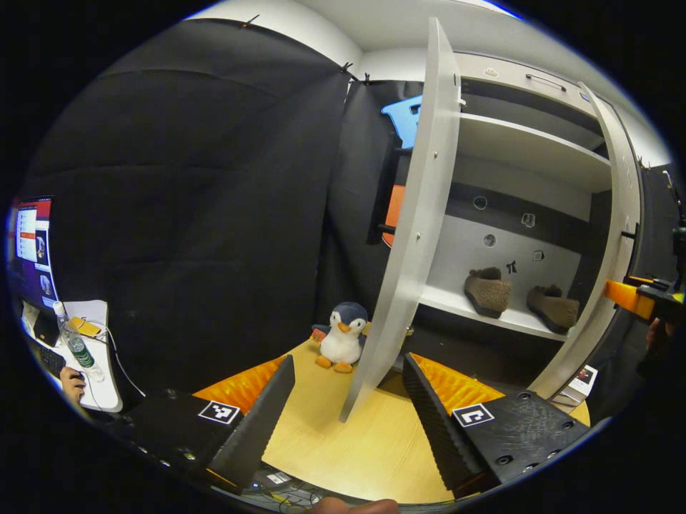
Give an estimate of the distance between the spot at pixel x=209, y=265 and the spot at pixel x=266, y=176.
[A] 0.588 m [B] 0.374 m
B
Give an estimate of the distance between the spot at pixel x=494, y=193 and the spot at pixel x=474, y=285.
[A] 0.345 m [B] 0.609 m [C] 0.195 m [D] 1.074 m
A
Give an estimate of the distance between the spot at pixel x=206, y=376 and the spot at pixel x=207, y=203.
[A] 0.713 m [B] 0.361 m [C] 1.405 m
A
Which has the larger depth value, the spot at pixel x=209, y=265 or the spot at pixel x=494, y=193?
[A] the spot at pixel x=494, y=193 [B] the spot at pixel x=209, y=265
B
